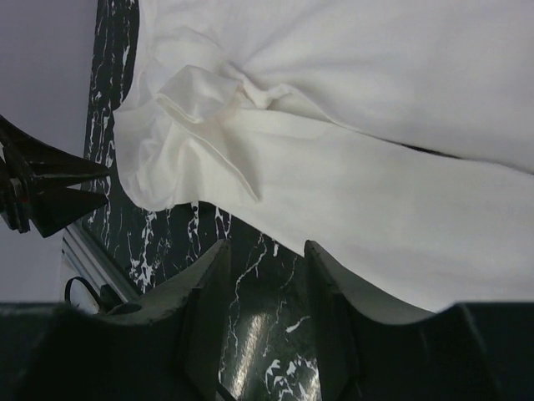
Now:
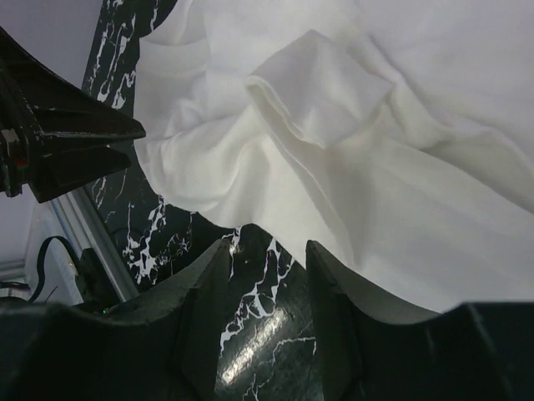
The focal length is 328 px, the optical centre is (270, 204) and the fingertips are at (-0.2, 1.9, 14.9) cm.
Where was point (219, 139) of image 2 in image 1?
[163, 148]
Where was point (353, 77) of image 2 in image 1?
[214, 82]
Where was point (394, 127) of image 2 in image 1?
[248, 103]
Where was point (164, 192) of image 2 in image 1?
[144, 203]
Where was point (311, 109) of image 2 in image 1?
[195, 104]
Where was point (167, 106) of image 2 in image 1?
[137, 148]
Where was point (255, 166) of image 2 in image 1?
[189, 159]
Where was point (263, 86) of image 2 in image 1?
[162, 97]
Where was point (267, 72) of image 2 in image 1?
[163, 89]
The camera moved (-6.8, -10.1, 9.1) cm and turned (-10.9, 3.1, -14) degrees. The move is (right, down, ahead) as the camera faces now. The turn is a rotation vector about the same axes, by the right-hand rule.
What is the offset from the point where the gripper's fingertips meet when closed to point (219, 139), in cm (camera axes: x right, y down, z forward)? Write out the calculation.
In image 1: (163, 148)
Lens distortion: small
Corrected for the turn = (163, 148) rotated by (10.9, -3.1, 14) degrees = (162, 50)
Shift in y = 50 − 139 = -89 px
Pixels from centre = 50 − 204 = -154 px
Depth = (focal length × move down − pixels from centre × move ahead) ÷ shift = (328 × (-10.1) − (-154) × 9.1) ÷ (-89) = (-3312.8 − (-1401.4)) ÷ (-89) = -1911.4 ÷ (-89) = 21.5 cm
Right of the camera = (x − centre x) × depth ÷ focal length = (219 − 270) × 21.5 ÷ 328 = -3.3 cm
Down from the camera = (y − centre y) × depth ÷ focal length = (139 − 204) × 21.5 ÷ 328 = -4.3 cm
Offset = (right, down, depth) − fingertips = (-3.3, -4.3, 21.5) − (-0.2, 1.9, 14.9) = (-3.1, -6.2, 6.6) cm
Between the fingers? no
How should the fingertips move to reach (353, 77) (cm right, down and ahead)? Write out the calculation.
In image 1: (214, 82)
Lens distortion: small
Corrected for the turn = (214, 82) rotated by (10.9, -3.1, 14) degrees = (232, -10)
Shift in x = 232 − 353 = -121 px
Pixels from centre = 232 − 270 = -38 px
Depth = (focal length × move right − pixels from centre × move ahead) ÷ shift = (328 × (-6.8) − (-38) × 9.1) ÷ (-121) = (-2230.4 − (-345.8)) ÷ (-121) = -1884.6 ÷ (-121) = 15.6 cm
Right of the camera = (x − centre x) × depth ÷ focal length = (353 − 270) × 15.6 ÷ 328 = 3.9 cm
Down from the camera = (y − centre y) × depth ÷ focal length = (77 − 204) × 15.6 ÷ 328 = -6.0 cm
Offset = (right, down, depth) − fingertips = (3.9, -6.0, 15.6) − (-0.2, 1.9, 14.9) = (4.1, -7.9, 0.7) cm
Between the fingers? no
